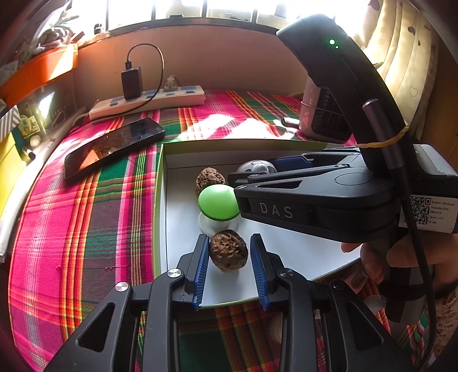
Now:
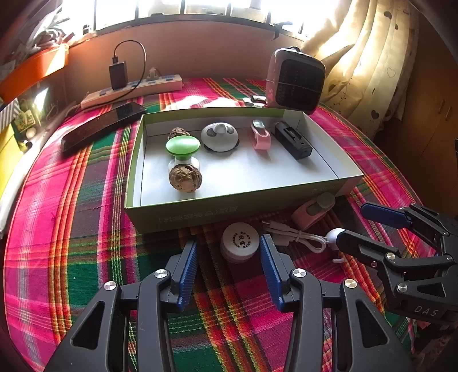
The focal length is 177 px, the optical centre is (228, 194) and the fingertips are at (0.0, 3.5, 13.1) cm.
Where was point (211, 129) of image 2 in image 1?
[249, 170]
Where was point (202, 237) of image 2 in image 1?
[240, 316]
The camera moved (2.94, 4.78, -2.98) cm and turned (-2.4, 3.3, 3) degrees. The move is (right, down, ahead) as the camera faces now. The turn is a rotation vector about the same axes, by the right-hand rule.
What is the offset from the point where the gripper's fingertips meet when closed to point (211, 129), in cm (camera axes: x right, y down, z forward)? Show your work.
In image 1: (249, 170)
Lens distortion: too large to triangulate
Depth by eye ≈ 19.9 cm
Right of the camera ≈ -2.0 cm
Down from the camera ≈ -7.8 cm
From the fingertips = (right, down, depth) - fingertips = (-2.0, -7.8, 19.9) - (0.0, 3.5, 13.1) = (-2.0, -11.3, 6.8) cm
If I closed now, would that point be between the fingertips? no
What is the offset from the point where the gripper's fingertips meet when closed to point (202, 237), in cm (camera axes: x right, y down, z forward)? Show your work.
In image 1: (240, 316)
Lens distortion: too large to triangulate
Depth by eye ≈ 13.7 cm
Right of the camera = (x - centre x) * depth / focal length = (202 - 228) * 13.7 / 177 = -2.0 cm
Down from the camera = (y - centre y) * depth / focal length = (237 - 194) * 13.7 / 177 = 3.3 cm
From the fingertips = (right, down, depth) - fingertips = (-2.0, 3.3, 13.7) - (0.0, 3.5, 13.1) = (-2.0, -0.2, 0.6) cm
If I closed now, would that point be between the fingertips? maybe
